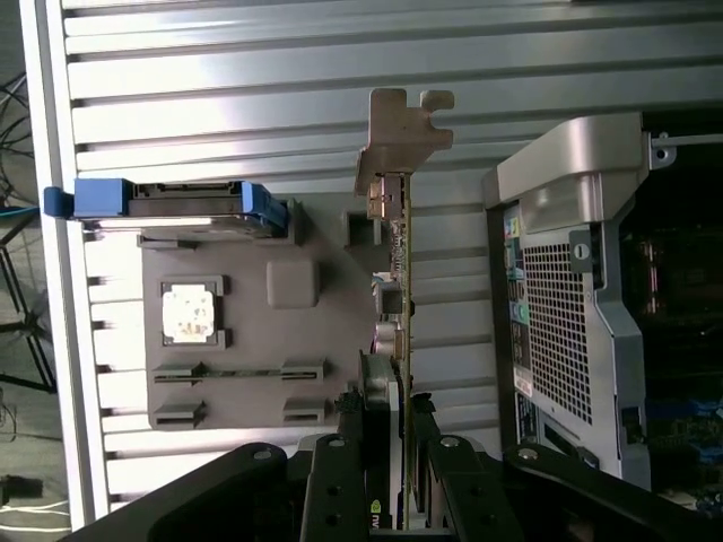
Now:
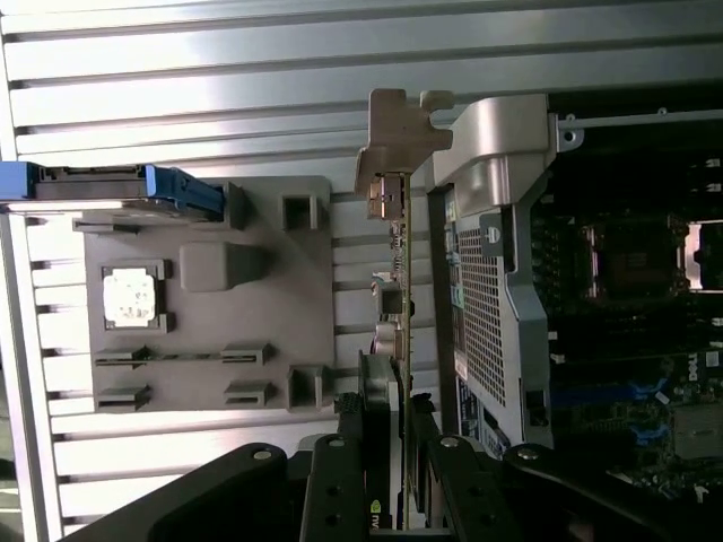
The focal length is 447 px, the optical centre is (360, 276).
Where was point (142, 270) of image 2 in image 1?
[201, 286]
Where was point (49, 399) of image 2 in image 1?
[102, 416]
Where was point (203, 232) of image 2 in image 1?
[265, 248]
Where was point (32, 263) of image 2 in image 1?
[88, 279]
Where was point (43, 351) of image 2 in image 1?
[98, 367]
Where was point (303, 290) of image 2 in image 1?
[360, 306]
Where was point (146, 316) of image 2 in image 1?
[204, 332]
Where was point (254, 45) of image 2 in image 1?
[313, 64]
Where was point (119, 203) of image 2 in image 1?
[208, 220]
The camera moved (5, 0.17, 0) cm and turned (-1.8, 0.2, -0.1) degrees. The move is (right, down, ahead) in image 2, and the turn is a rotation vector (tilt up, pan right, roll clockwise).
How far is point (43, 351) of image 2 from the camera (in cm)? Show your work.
Same point in image 1: (98, 367)
Lens distortion: small
Without the rotation = (98, 367) rotated by (1.8, -0.2, 0.1) degrees = (97, 352)
Disparity in x = 97 - 43 = 54 px
Pixels from centre = 97 - 360 = -263 px
Depth = (focal length * move right - pixels from centre * move ahead) / disparity = (447 * 5 - (-263) * 0) / 54 = (2235 - 0) / 54 = 2235 / 54 = 41.4 cm
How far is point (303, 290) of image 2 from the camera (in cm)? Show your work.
Same point in image 1: (360, 306)
Lens distortion: small
Without the rotation = (360, 306) rotated by (1.8, -0.2, 0.1) degrees = (358, 292)
Disparity in x = 358 - 303 = 55 px
Pixels from centre = 358 - 360 = -2 px
Depth = (focal length * move right - pixels from centre * move ahead) / disparity = (447 * 5 - (-2) * 0) / 55 = (2235 - 0) / 55 = 2235 / 55 = 40.6 cm
